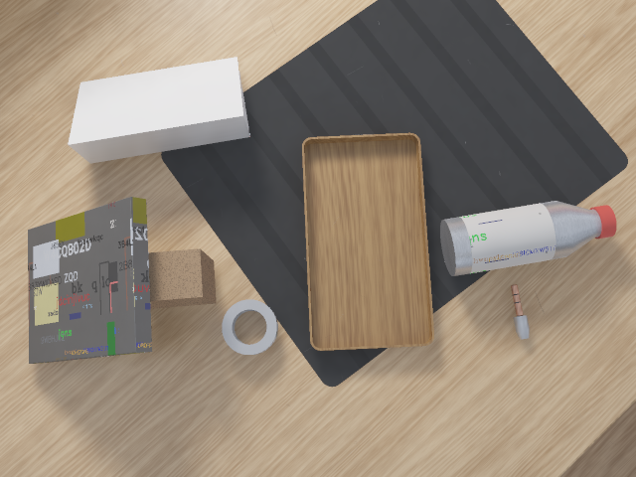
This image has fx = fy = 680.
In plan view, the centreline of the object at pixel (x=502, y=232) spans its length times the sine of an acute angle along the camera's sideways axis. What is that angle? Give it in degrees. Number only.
81
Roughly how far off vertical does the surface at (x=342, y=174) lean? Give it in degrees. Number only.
90
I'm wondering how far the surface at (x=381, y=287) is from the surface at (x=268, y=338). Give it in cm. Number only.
11.7
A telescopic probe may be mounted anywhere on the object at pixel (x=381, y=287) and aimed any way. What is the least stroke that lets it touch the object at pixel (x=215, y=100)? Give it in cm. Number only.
5.4
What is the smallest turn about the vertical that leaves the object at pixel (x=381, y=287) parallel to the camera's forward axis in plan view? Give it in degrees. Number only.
2
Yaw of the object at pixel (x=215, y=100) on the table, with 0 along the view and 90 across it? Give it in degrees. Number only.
80
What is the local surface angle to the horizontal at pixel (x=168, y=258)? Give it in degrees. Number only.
0
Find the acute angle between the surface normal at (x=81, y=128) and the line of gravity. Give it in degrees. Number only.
35
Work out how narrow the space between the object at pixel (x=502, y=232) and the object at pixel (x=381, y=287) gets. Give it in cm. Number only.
1.3
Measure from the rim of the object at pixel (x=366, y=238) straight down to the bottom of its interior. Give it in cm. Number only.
1.5
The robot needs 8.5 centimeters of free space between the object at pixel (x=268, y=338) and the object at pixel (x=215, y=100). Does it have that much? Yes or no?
yes
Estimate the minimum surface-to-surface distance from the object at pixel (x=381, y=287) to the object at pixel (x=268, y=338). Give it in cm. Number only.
3.0
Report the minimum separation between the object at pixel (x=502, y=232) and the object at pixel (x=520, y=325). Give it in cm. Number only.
2.0
